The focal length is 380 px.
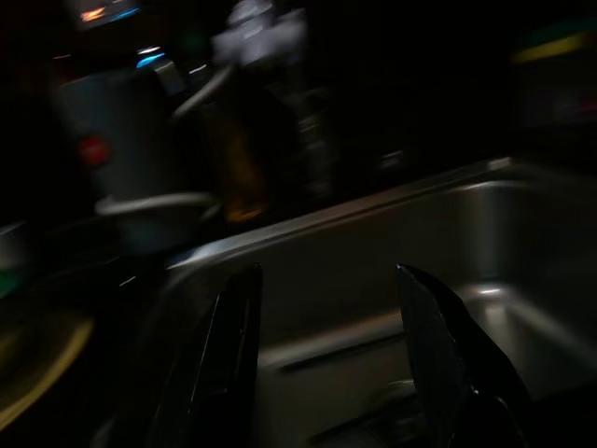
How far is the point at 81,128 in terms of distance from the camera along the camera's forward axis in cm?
46.7

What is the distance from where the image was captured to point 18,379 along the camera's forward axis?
289mm

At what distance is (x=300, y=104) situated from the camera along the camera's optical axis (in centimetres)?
53.1

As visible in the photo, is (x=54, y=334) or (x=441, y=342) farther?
(x=54, y=334)

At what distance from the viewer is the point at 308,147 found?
54.5 centimetres

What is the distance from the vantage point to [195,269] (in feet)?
1.670

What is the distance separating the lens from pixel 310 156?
550 millimetres

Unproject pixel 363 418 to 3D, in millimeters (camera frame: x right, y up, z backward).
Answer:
(78, -237, -439)

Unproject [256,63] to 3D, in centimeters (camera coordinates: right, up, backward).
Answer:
(-3.9, 15.0, -37.1)

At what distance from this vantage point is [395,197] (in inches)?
20.71

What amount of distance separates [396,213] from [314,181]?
0.129 meters

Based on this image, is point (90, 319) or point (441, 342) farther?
point (90, 319)

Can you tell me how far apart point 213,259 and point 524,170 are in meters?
0.422

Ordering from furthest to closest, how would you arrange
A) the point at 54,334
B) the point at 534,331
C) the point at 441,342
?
the point at 534,331 > the point at 54,334 > the point at 441,342

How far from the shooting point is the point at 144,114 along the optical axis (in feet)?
1.547

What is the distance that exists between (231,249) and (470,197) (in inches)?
13.10

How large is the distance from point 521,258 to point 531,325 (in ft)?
0.271

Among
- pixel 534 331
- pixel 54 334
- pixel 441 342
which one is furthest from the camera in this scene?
pixel 534 331

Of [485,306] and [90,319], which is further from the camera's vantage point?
[485,306]

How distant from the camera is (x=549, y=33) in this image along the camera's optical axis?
528mm

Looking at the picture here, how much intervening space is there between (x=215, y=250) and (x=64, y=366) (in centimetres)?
25.2

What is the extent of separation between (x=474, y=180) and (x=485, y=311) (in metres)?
0.179

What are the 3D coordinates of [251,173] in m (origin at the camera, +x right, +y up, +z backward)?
(-0.064, 0.062, -0.532)
